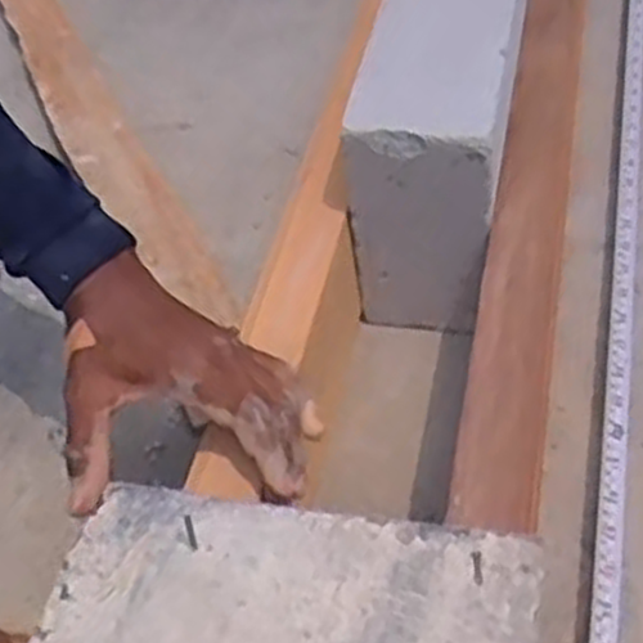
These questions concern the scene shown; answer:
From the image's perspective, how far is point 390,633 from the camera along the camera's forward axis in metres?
0.50

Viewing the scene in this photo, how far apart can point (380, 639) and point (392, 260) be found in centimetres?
31.2

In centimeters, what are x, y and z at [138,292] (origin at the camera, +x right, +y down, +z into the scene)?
(-10.6, -1.8, 60.5)

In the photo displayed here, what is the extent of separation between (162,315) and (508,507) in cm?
22.3

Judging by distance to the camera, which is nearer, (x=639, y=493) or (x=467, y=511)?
(x=467, y=511)

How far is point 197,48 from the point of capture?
1.07 metres

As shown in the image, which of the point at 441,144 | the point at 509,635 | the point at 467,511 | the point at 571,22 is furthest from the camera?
the point at 571,22

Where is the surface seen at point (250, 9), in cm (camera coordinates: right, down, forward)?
(-7.8, -34.1, 110.5)

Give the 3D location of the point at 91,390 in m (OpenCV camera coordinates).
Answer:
(-0.125, 0.037, 0.578)

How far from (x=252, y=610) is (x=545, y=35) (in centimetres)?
53.0

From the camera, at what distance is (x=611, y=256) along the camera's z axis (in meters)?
0.81

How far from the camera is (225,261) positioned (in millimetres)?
864

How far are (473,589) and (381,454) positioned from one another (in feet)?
0.69

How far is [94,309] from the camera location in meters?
0.59

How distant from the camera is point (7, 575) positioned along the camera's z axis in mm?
702

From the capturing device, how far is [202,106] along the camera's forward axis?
1020 mm

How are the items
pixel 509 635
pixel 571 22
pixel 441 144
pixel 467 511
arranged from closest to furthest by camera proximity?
1. pixel 509 635
2. pixel 467 511
3. pixel 441 144
4. pixel 571 22

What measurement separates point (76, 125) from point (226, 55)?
0.597 feet

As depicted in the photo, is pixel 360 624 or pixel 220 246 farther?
pixel 220 246

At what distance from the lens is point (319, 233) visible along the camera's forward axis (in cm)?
69.8

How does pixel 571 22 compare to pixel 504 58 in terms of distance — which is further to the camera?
pixel 571 22

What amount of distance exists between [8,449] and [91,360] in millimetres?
226

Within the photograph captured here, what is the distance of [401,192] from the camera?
67.9cm
